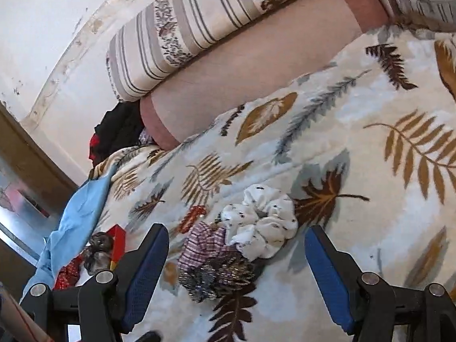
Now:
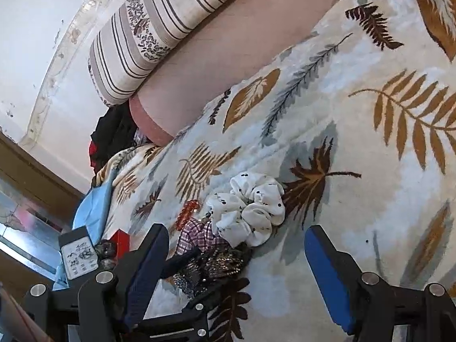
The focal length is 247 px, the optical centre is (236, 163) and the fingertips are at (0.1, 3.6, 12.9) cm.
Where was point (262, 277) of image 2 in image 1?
[269, 284]
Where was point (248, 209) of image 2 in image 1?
[265, 222]
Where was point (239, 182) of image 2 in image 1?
[254, 195]
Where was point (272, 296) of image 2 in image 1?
[278, 302]
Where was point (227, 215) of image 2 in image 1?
[245, 229]
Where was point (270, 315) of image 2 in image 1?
[275, 319]
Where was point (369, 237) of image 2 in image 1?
[373, 253]
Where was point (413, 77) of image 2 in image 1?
[423, 118]
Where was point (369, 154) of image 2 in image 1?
[378, 181]
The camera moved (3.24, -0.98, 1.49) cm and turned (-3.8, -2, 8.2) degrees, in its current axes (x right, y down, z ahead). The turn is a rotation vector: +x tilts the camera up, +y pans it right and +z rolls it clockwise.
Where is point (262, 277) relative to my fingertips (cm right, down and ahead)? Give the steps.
Same point in image 1: (269, 284)
Lens distortion: too large to triangulate
Estimated depth ≈ 22.3 cm
Right of the camera ≈ 2.5 cm
Down from the camera ≈ 11.2 cm
From the fingertips = (right, down, depth) − fingertips = (2.5, 11.2, 22.3) − (0.1, 3.6, 12.9) = (2.4, 7.6, 9.4) cm
If I closed now, would that point be between the fingertips? no
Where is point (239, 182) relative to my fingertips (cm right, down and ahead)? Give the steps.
Same point in image 1: (254, 195)
Lens distortion: small
Corrected for the turn = (254, 195) rotated by (3.8, 2, -8.2) degrees = (266, 175)
Disparity in x = 266 − 239 = 27 px
Pixels from centre = 266 − 236 = 30 px
Depth = (focal length × move right − pixels from centre × move ahead) / disparity = (247 × 3.24 − 30 × 1.49) / 27 = (800.28 − 44.7) / 27 = 755.58 / 27 = 28.0 cm
Right of the camera = (x − centre x) × depth / focal length = (239 − 236) × 28.0 / 247 = 0.3 cm
Down from the camera = (y − centre y) × depth / focal length = (182 − 163) × 28.0 / 247 = 2.2 cm
From the fingertips = (right, down, depth) − fingertips = (0.3, 2.2, 28.0) − (0.1, 3.6, 12.9) = (0.2, -1.4, 15.1) cm
If I closed now, would that point be between the fingertips? no
